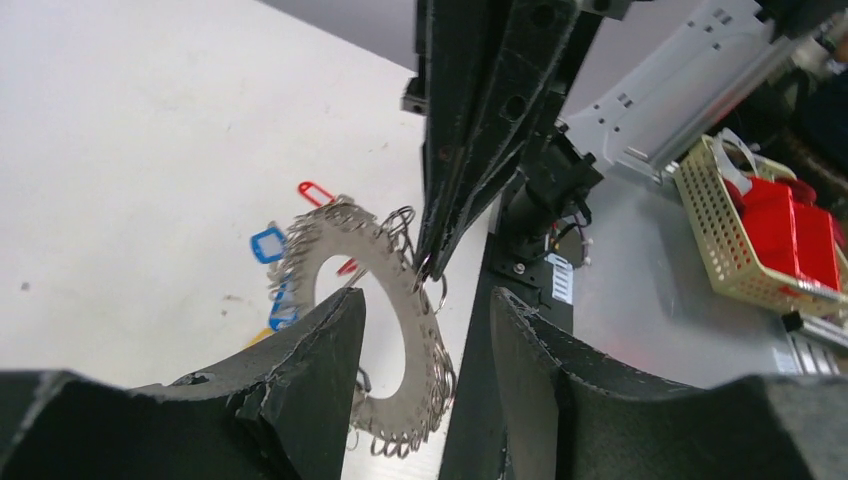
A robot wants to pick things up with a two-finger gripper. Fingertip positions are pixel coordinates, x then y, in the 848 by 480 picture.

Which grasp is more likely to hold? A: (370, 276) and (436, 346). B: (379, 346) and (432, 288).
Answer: B

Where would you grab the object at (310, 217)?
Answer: [[329, 302], [411, 244]]

